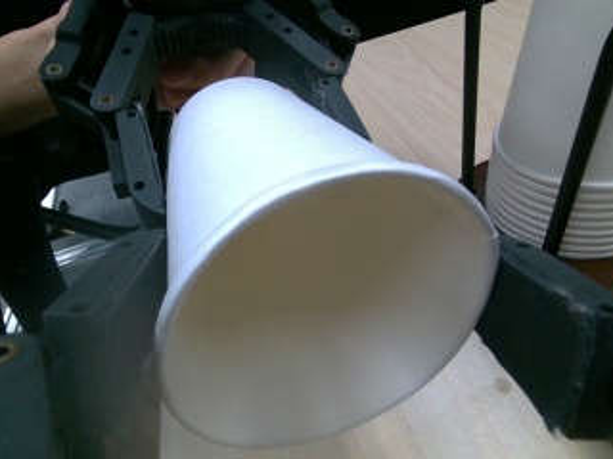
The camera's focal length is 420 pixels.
**Question:** What's the distance to the spot at pixel (610, 167) from the camera position? Reply in plain English.
**Answer:** Looking through the camera, the spot at pixel (610, 167) is about 16.7 centimeters away.

**Question:** What's the distance to the spot at pixel (479, 243) from the camera position? Reply in plain English.
**Answer:** Looking through the camera, the spot at pixel (479, 243) is about 8.3 centimeters away.

**Question:** What's the distance to the spot at pixel (52, 127) from the camera position? Reply in plain English.
**Answer:** Looking through the camera, the spot at pixel (52, 127) is about 34.5 centimeters away.

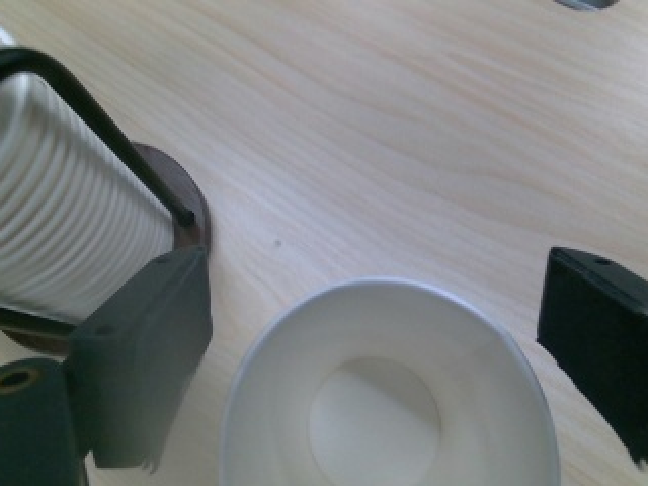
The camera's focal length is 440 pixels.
**Question:** What's the distance to the spot at pixel (173, 197) from the camera position? Reply in plain English.
**Answer:** Looking through the camera, the spot at pixel (173, 197) is about 18.4 centimeters away.

**Question:** What's the distance to the spot at pixel (438, 167) from the camera position? Reply in plain English.
**Answer:** Looking through the camera, the spot at pixel (438, 167) is about 21.7 centimeters away.

**Question:** What's the distance to the spot at pixel (517, 333) from the camera position? Reply in plain English.
**Answer:** Looking through the camera, the spot at pixel (517, 333) is about 18.7 centimeters away.

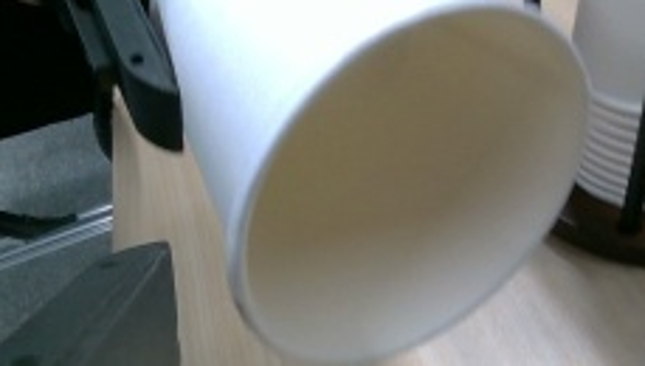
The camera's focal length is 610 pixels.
**Question:** What's the distance to the spot at pixel (91, 325) from the camera position? Reply in plain English.
**Answer:** Looking through the camera, the spot at pixel (91, 325) is about 6.9 centimeters away.

**Question:** What's the distance to the spot at pixel (530, 161) from the camera position? Reply in plain English.
**Answer:** Looking through the camera, the spot at pixel (530, 161) is about 12.0 centimeters away.

**Question:** What's the distance to the spot at pixel (643, 29) from the camera position? Reply in plain English.
**Answer:** Looking through the camera, the spot at pixel (643, 29) is about 18.0 centimeters away.

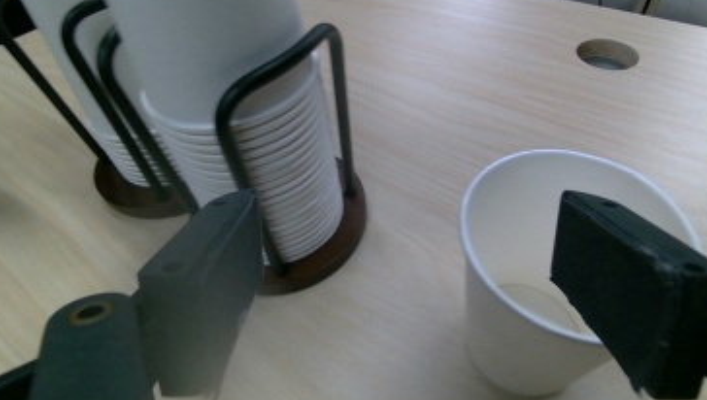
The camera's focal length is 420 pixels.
**Question:** What's the distance to the spot at pixel (572, 233) from the camera position? Reply in plain English.
**Answer:** Looking through the camera, the spot at pixel (572, 233) is about 8.9 centimeters away.

**Question:** What's the distance to the spot at pixel (344, 340) from the camera position? Reply in plain English.
**Answer:** Looking through the camera, the spot at pixel (344, 340) is about 21.3 centimeters away.

**Question:** What's the distance to the spot at pixel (80, 362) from the camera position? Reply in plain English.
**Answer:** Looking through the camera, the spot at pixel (80, 362) is about 5.3 centimeters away.

